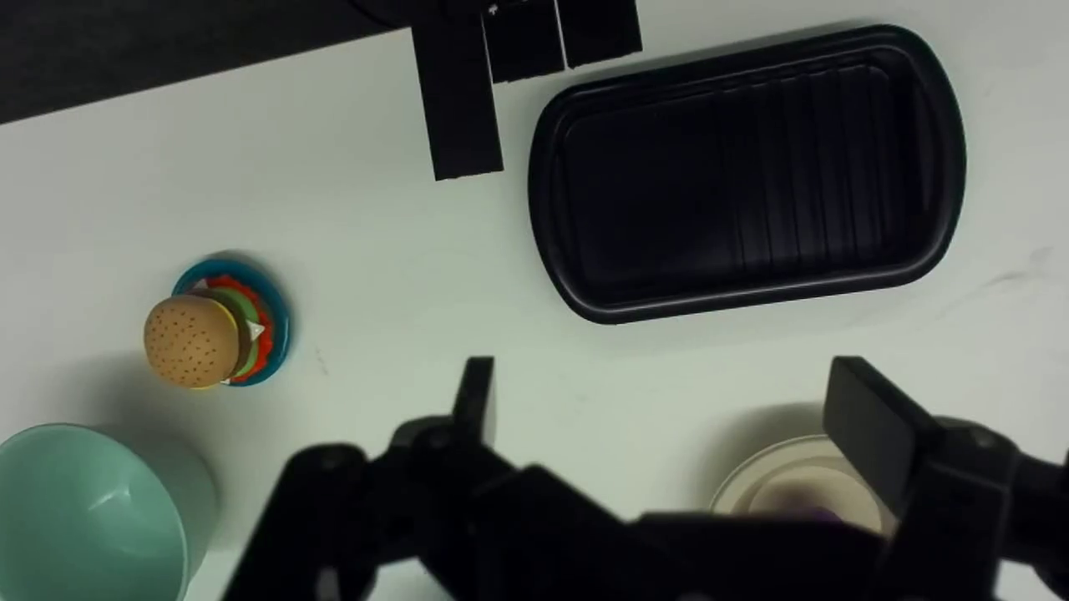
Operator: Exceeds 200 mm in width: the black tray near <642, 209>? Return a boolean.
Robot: False
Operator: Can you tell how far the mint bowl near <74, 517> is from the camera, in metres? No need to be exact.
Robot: Maybe 0.47 m.
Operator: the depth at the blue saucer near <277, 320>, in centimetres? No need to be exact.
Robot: 45 cm or so.
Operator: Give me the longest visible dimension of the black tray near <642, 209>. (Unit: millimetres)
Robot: 262 mm end to end.
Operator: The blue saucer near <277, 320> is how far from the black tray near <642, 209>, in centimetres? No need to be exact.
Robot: approx 28 cm
